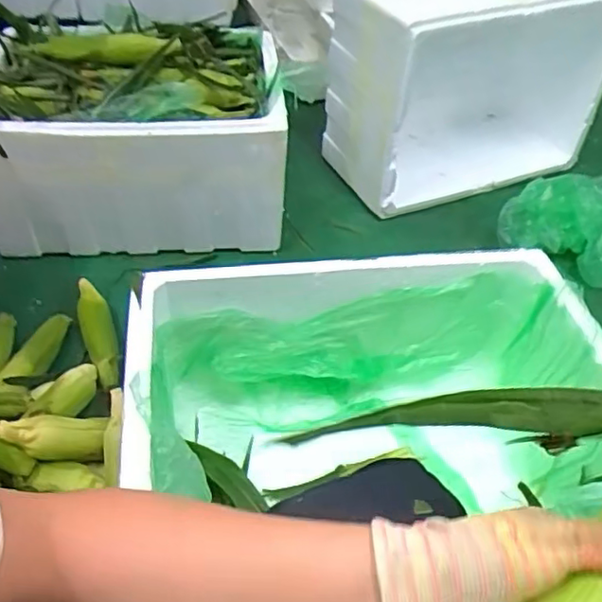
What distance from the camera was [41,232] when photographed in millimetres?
1203

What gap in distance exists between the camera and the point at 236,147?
111.1 cm

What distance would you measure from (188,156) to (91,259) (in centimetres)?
33.8

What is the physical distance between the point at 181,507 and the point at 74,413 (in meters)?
0.614

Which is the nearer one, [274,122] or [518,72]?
[274,122]

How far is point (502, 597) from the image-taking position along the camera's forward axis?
0.303m

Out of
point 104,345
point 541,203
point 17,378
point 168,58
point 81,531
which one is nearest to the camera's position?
point 81,531

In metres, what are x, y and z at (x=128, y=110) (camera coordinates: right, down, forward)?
(-0.300, -0.331, 1.073)

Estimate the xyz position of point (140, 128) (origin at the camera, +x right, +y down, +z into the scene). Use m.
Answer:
(-0.278, -0.299, 1.072)

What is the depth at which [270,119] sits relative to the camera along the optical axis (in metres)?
1.110

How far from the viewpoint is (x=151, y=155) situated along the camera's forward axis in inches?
42.71

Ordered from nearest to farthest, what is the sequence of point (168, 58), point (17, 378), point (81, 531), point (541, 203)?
1. point (81, 531)
2. point (17, 378)
3. point (168, 58)
4. point (541, 203)

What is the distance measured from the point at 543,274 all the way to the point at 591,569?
25.69 inches

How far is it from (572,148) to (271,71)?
0.819 m

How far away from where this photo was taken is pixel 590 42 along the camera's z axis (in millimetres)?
1333

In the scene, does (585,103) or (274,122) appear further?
(585,103)

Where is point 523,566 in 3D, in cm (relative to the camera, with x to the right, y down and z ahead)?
(10.7, 12.7, 30.0)

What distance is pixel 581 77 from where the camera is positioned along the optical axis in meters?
1.418

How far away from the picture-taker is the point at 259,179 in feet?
3.745

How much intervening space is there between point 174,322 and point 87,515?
514mm

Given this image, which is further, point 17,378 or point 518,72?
point 518,72

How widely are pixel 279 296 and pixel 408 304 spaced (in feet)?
0.645

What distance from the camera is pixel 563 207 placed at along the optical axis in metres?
1.341
